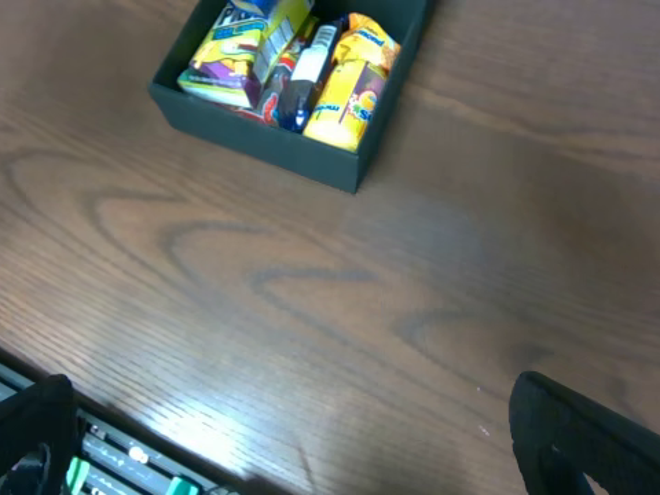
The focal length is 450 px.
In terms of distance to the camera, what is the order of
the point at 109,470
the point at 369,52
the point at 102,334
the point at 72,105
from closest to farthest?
the point at 109,470, the point at 102,334, the point at 369,52, the point at 72,105

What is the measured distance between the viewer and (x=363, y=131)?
0.392 metres

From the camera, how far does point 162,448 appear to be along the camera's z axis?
1.199ft

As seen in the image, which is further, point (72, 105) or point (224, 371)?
point (72, 105)

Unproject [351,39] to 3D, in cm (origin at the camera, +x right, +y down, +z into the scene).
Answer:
(1.9, -19.8, 42.4)

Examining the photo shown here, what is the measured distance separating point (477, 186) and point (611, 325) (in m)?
0.160

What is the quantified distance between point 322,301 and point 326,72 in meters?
0.213

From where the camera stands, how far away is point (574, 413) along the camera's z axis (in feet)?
0.263

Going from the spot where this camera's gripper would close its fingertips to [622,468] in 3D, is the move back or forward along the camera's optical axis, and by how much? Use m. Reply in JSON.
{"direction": "back", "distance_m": 0.026}

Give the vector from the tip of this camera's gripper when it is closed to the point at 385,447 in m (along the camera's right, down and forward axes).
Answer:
(0.054, 0.128, 0.274)

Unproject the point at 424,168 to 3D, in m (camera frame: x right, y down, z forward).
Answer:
(0.089, -0.076, 0.437)

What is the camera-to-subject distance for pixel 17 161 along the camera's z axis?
44.1cm

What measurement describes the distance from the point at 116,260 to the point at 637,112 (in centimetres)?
51.8

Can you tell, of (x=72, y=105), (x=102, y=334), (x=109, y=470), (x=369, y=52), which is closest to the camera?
(x=109, y=470)

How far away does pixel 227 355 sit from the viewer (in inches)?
15.25

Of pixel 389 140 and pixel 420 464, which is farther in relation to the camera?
pixel 389 140

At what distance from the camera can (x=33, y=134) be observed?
450mm

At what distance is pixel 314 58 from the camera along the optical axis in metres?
0.417

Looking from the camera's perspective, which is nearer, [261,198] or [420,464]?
[420,464]

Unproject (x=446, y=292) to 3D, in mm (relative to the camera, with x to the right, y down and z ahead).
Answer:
(101, 39, 404)

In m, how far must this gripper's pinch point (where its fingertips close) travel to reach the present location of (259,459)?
0.309

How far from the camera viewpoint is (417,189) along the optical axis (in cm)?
43.1

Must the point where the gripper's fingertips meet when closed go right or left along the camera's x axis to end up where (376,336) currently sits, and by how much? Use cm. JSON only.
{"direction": "right", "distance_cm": 4.8}

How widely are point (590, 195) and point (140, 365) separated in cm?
43.5

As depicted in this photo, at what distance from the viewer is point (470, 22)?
0.483 m

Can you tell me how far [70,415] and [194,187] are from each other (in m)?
0.362

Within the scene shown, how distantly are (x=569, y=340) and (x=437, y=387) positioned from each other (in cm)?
11.7
